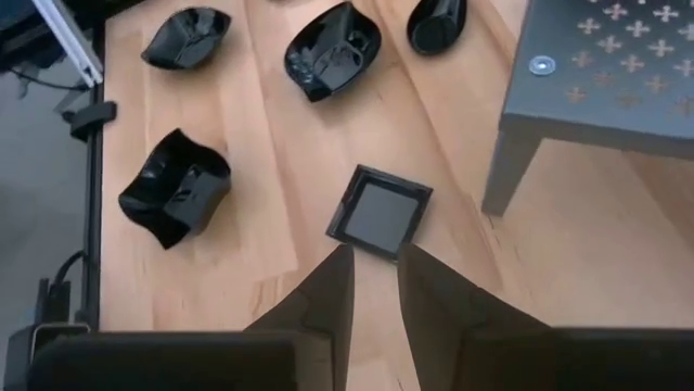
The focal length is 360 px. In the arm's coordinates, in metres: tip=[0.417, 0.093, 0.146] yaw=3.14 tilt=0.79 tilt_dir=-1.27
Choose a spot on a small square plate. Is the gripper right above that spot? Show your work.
Small square plate: at (382, 206)
Spot straight below the gripper: (423, 304)
Offset right in the picture ≈ -0.024 m
Offset up in the picture ≈ 0.073 m
Picture right, in the arm's axes = (cos(yaw), sin(yaw)) = (cos(3.14), sin(3.14)) = (-1.000, 0.002)
Picture up, in the arm's axes = (-sin(yaw), cos(yaw)) = (-0.002, -1.000)
Move = offset right · picture right + offset up · picture up = -0.024 · (-1.000, 0.002) + 0.073 · (-0.002, -1.000) = (0.024, -0.073) m
Goal = tip + move = (0.417, 0.093) + (0.024, -0.073) = (0.441, 0.020) m
Length of the move = √(0.024² + (-0.073)²) = 0.077 m
Lined up (within 0.02 m)? 0.077 ≥ 0.02, so no
